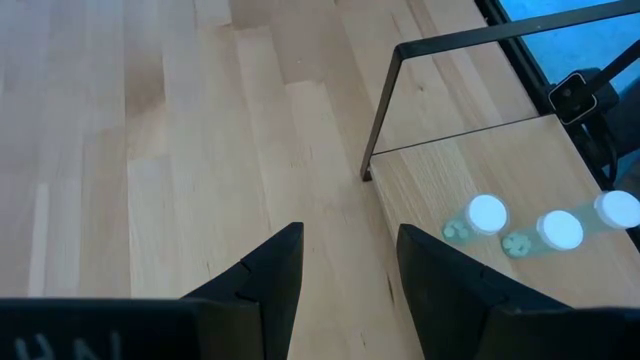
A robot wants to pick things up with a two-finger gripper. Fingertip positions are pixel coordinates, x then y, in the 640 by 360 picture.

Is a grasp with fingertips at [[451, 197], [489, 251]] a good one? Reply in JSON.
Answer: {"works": true}

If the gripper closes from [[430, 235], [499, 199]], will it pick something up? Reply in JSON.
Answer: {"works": true}

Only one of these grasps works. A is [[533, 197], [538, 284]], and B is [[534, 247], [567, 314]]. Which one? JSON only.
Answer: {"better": "A", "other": "finger_hits_object"}

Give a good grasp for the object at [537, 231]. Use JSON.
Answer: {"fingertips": [[519, 209], [551, 269]]}

